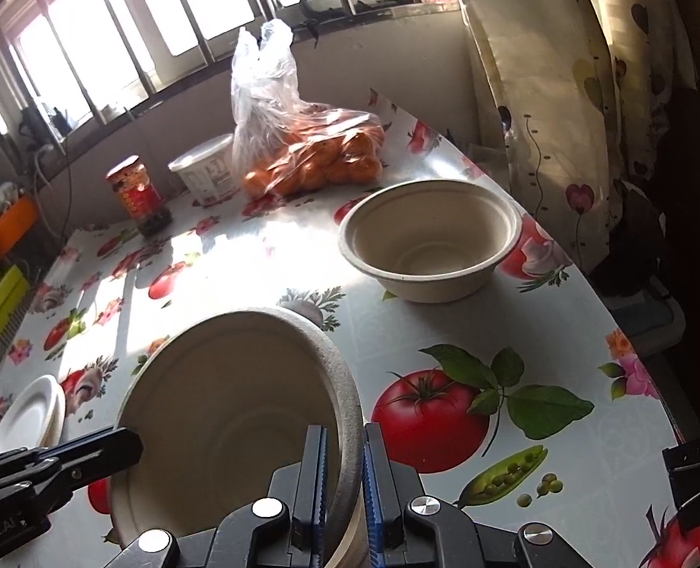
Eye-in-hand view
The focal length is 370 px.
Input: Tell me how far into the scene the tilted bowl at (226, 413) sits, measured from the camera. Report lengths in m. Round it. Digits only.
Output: 0.17
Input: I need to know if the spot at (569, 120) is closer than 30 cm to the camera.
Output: no
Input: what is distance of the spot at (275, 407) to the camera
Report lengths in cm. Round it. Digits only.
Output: 17
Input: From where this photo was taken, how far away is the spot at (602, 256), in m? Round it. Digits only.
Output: 0.44
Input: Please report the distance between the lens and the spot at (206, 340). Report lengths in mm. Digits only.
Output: 166
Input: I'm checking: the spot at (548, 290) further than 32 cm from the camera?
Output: no
